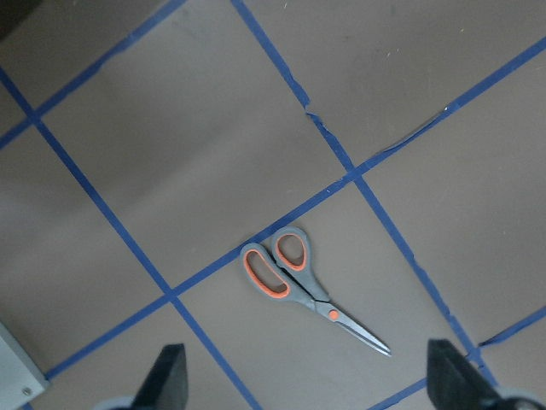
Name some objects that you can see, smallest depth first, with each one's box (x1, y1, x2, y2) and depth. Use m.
1. gray orange scissors: [240, 226, 391, 356]; 0.422 m
2. white metal box: [0, 323, 49, 410]; 0.458 m

